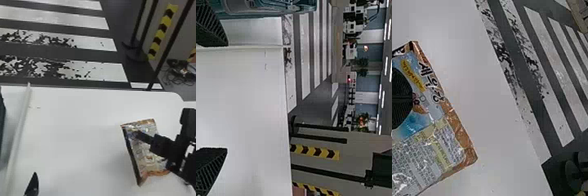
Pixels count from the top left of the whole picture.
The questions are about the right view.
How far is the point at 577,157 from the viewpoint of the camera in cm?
233.2

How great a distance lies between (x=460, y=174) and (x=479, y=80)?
8.90 inches

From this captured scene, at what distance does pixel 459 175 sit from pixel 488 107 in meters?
0.17

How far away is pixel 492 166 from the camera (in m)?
0.37

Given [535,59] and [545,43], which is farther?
[545,43]

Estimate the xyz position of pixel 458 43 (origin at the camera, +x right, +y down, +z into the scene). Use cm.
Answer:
(-8.1, -13.8, 44.4)

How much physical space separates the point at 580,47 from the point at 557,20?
3.305 ft

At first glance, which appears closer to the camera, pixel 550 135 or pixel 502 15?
pixel 550 135

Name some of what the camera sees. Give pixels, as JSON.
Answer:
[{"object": "snack bag", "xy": [432, 148]}]

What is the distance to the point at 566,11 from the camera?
17.304 ft

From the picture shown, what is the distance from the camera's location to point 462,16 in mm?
499

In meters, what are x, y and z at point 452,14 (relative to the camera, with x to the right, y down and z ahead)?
(-0.102, -0.229, 0.473)

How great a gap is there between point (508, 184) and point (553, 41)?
3.51 metres

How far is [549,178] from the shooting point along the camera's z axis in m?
1.80

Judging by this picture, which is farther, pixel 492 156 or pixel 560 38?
pixel 560 38

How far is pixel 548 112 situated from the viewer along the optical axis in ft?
7.50

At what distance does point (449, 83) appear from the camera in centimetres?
37.5

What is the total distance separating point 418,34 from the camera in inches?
14.41
